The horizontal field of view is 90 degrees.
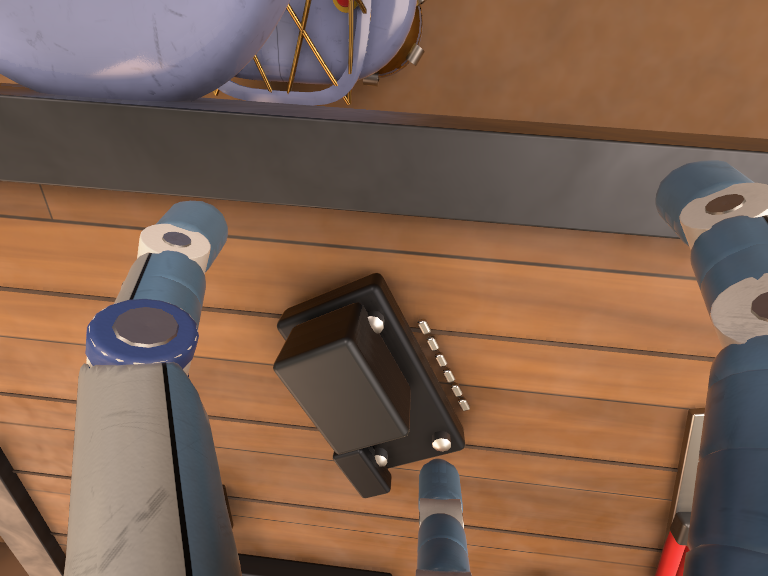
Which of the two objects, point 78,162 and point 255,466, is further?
point 255,466

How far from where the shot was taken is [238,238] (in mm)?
288

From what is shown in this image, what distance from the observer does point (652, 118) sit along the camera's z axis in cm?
92.5

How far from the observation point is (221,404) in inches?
14.66

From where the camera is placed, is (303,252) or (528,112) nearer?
(303,252)

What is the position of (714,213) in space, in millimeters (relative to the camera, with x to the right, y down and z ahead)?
(71, -16, 82)

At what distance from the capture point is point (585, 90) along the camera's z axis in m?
0.909

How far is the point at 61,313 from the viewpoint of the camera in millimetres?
336

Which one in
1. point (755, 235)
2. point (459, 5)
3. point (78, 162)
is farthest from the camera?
point (459, 5)

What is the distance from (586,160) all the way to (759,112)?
3.524ft

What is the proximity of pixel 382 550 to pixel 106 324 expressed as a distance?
20.09 inches

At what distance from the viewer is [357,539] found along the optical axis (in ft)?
1.510

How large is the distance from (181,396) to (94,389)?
0.52 inches

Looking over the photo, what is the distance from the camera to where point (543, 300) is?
29.0cm

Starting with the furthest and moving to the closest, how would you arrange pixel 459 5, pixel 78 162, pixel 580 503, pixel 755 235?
pixel 459 5 → pixel 580 503 → pixel 78 162 → pixel 755 235

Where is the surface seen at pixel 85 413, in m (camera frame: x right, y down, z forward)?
(-0.046, 0.020, 0.059)

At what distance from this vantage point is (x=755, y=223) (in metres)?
0.074

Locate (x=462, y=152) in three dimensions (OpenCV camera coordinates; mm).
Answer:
(48, -82, 232)

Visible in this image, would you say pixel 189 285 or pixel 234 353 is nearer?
pixel 189 285

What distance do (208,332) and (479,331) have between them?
232mm

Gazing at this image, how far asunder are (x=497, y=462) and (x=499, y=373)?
0.370 ft

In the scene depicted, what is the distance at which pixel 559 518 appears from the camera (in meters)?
0.409

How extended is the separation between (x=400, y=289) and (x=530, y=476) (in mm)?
247
